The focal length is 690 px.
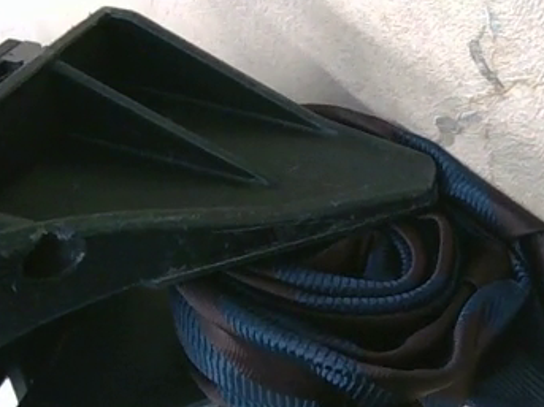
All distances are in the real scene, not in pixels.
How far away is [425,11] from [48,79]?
7.5cm

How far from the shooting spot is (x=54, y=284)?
0.12 meters

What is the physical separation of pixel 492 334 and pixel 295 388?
0.04 m

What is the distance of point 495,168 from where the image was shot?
140 mm

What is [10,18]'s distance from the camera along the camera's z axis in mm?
385

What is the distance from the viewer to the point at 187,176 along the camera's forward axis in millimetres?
139

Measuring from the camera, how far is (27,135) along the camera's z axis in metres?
0.14

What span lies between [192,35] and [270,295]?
11.8 centimetres

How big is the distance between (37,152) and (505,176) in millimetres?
93

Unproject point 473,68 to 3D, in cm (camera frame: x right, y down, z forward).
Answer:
(4.0, -2.7, 13.4)

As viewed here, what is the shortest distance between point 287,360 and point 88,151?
0.06m

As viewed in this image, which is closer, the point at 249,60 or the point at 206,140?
the point at 206,140

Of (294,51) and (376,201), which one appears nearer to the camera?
(376,201)

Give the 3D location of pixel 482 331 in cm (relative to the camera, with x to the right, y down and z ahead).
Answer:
(4.3, 2.6, 13.6)

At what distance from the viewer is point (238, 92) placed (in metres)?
0.15

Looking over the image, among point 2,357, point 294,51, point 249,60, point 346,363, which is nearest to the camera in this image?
point 346,363

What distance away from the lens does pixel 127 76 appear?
15.8 cm

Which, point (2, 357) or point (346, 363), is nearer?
point (346, 363)

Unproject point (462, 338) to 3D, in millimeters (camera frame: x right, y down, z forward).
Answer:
(38, 27, 131)

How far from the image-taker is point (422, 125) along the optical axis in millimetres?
154

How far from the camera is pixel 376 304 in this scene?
13.3 cm

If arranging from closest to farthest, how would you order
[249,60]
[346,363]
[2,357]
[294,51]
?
1. [346,363]
2. [2,357]
3. [294,51]
4. [249,60]
